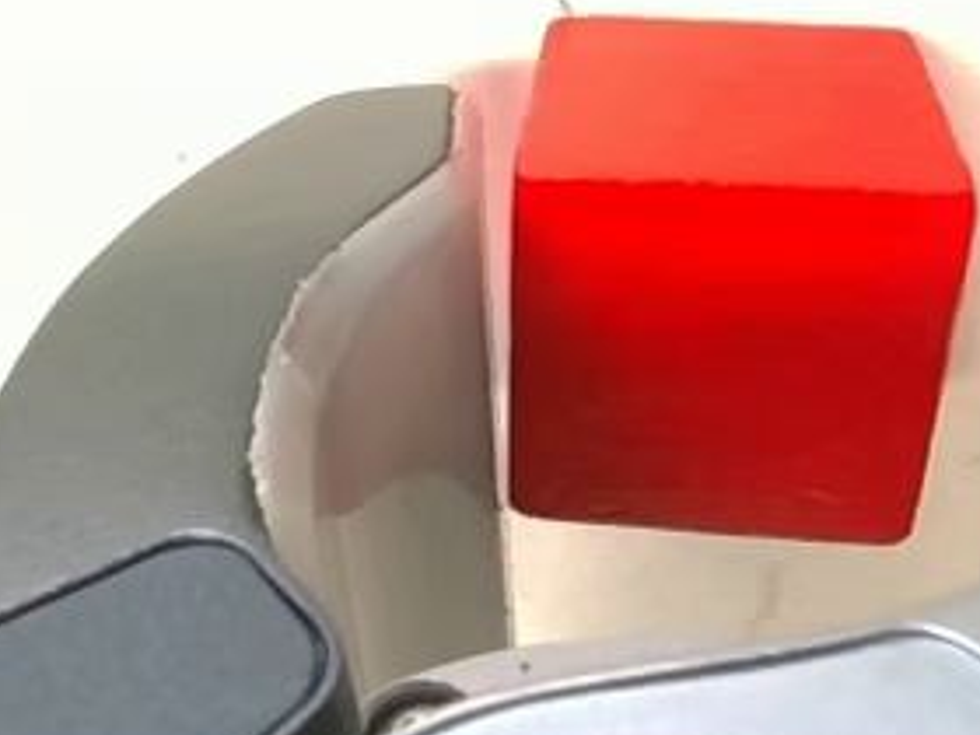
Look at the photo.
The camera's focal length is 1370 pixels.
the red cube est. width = 40 mm
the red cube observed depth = 118 mm
